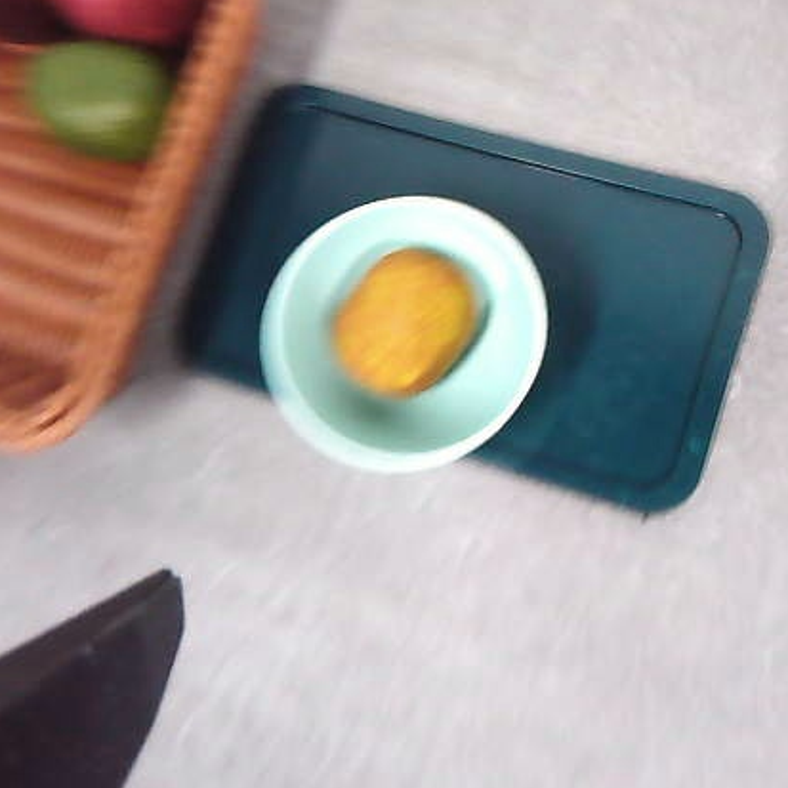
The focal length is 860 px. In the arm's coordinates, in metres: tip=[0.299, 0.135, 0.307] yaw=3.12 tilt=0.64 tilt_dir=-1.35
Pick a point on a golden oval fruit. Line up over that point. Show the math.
Golden oval fruit: pixel (98, 100)
Spot straight below the gripper: (603, 604)
Gap right in the picture: about -0.225 m
Gap up in the picture: about 0.225 m
Picture right, in the arm's axes = (cos(yaw), sin(yaw)) = (cos(3.12), sin(3.12)) = (-1.000, 0.022)
Picture up, in the arm's axes = (-sin(yaw), cos(yaw)) = (-0.022, -1.000)
Move = gap right * picture right + gap up * picture up = -0.225 * (-1.000, 0.022) + 0.225 * (-0.022, -1.000) = (0.220, -0.230) m
Target = tip + move = (0.299, 0.135) + (0.220, -0.230) = (0.519, -0.095) m
Length of the move = sqrt(0.220^2 + (-0.230)^2) = 0.318 m
Lined up before the move (within 0.02 m)? 0.318 >= 0.02, so no
